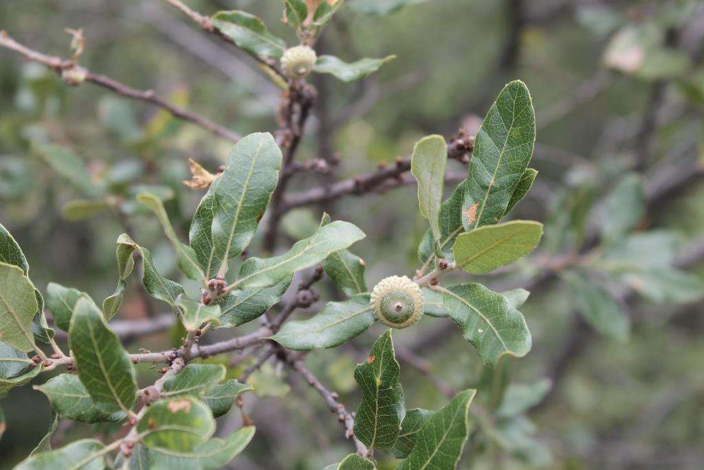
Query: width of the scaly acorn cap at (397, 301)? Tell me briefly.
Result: My estimate is 1.4 centimetres.
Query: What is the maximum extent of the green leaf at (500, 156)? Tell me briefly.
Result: Approximately 3.9 centimetres.
